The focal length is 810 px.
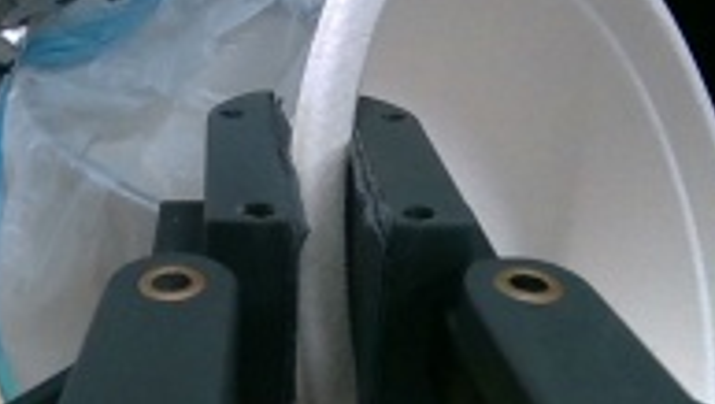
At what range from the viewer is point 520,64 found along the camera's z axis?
205 mm

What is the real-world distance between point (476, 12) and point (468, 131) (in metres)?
0.030

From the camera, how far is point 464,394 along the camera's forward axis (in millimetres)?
82

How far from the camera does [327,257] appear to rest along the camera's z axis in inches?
3.91

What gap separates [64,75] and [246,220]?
20.4cm

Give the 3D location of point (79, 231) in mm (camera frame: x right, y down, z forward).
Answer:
(-81, 9, 226)

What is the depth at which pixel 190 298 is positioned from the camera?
0.073 metres

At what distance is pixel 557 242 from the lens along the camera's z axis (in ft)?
0.725

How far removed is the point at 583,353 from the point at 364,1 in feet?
0.217

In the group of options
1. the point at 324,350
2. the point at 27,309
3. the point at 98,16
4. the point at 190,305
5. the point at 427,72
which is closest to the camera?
the point at 190,305

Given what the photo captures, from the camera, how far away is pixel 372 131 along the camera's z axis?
10.8cm

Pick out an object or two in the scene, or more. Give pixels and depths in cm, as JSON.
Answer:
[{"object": "bin", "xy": [83, 101], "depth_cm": 26.5}, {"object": "bowl", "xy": [557, 142], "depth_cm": 21.6}]

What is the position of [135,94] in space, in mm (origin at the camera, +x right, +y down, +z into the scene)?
(-82, -40, 288)

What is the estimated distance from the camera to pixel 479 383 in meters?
0.075

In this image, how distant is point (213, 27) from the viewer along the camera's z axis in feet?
1.107

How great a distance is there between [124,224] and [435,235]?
153mm

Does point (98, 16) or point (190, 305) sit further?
point (98, 16)

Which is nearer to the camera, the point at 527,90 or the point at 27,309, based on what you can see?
the point at 527,90
